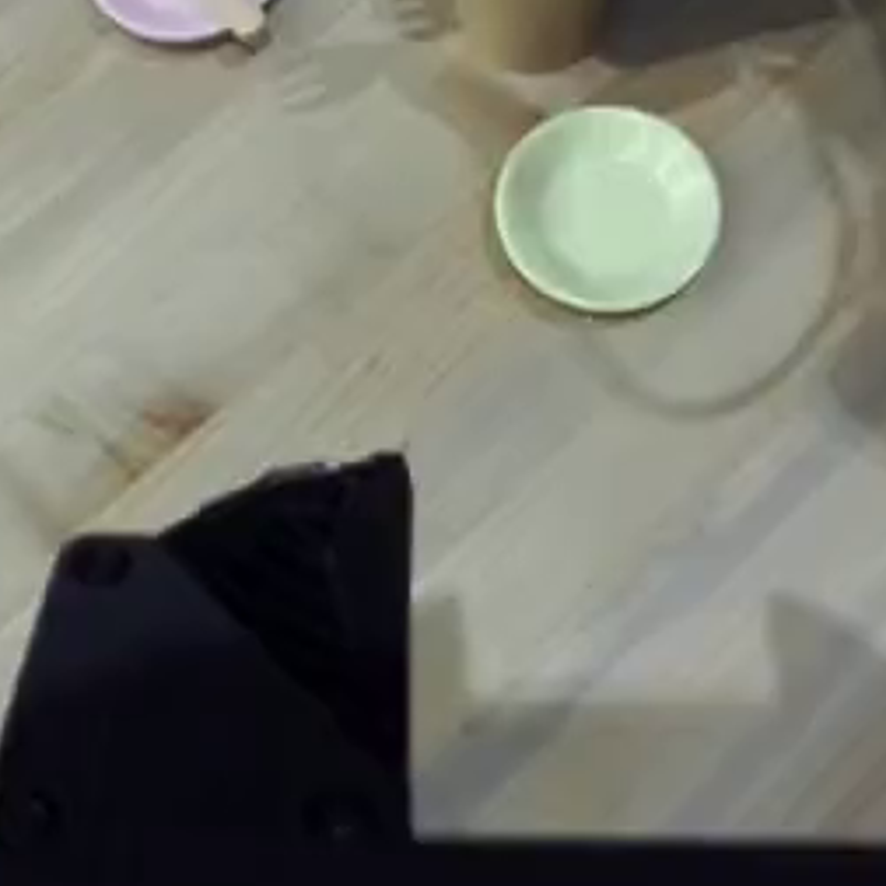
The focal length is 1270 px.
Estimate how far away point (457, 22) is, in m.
0.490
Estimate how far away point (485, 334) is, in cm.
45.2
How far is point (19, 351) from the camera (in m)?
0.459
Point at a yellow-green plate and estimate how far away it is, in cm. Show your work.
Position in the image: (607, 194)
Edge pixels: (495, 211), (719, 211)
Size in pixels = 719 − 495 = 224 px
Actual size ≈ 7.9 cm
Depth = focal length × actual size ÷ size in pixels = 1270 × 7.9 ÷ 224 = 44.8 cm
